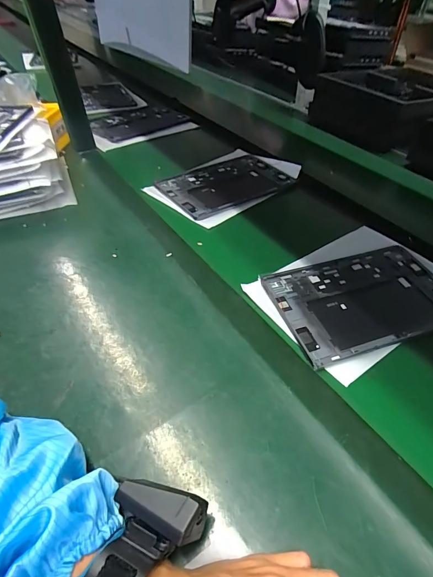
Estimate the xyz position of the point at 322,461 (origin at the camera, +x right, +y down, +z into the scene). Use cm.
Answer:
(10.1, 16.5, 28.2)

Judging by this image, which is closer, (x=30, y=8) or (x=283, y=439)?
(x=283, y=439)

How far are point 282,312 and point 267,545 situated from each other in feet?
0.867

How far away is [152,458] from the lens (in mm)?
299

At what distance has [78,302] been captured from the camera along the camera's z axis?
1.522ft

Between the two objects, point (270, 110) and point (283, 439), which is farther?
point (270, 110)

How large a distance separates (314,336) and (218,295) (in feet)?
0.467

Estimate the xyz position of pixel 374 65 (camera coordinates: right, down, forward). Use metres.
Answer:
(0.533, -0.734, 1.129)

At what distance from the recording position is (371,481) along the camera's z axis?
0.265 meters

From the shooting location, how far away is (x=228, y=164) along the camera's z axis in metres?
0.783

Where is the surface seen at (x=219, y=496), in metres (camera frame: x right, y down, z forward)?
(0.003, 0.187, 0.270)

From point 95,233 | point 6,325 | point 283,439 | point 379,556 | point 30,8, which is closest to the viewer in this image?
point 379,556

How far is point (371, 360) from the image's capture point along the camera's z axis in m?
0.366

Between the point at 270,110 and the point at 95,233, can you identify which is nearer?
the point at 95,233

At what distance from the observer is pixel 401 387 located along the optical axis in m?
0.340

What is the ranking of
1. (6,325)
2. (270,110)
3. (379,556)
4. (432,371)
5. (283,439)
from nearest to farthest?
(379,556) < (283,439) < (432,371) < (6,325) < (270,110)

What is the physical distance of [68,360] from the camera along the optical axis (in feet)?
1.289

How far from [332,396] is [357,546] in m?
0.137

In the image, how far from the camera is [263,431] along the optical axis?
1.017ft

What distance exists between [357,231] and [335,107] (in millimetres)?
564

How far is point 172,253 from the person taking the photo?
1.741 feet

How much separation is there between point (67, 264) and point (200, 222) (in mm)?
231

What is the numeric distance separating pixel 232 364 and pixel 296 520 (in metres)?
0.170
